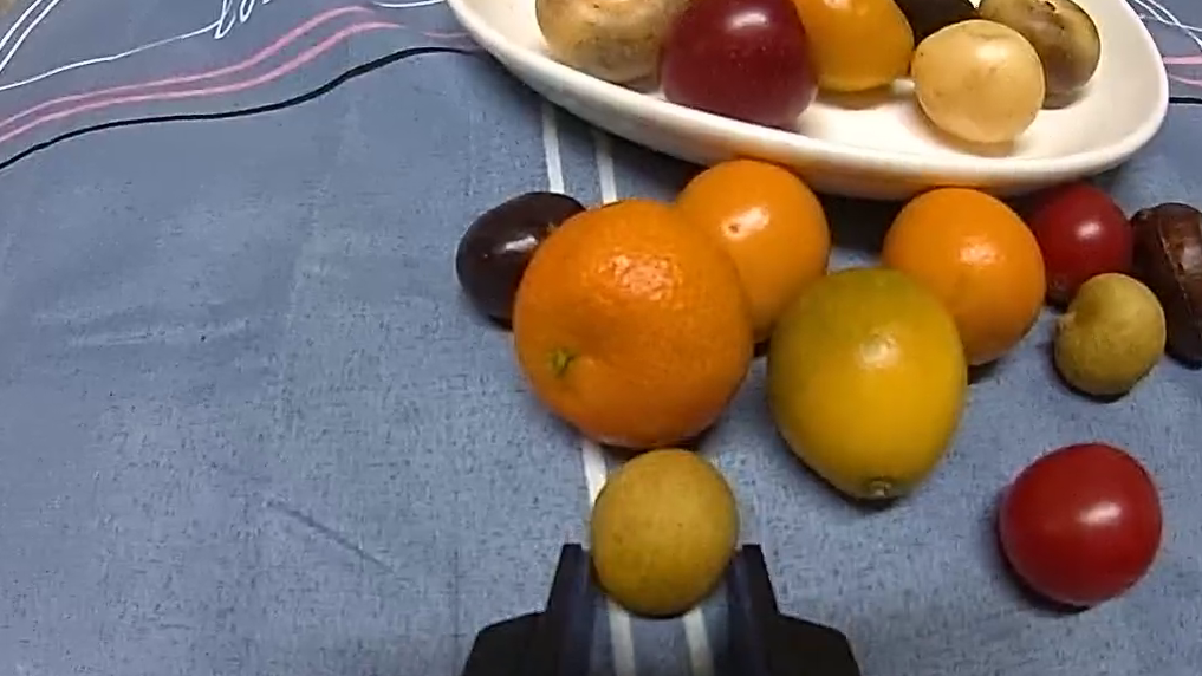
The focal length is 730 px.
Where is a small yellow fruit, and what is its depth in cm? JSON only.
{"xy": [667, 507], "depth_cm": 11.4}
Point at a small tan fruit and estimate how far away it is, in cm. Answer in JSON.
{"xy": [1106, 348], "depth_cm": 13.9}
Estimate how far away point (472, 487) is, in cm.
13.7
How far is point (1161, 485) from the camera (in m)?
0.14
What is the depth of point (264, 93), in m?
0.21
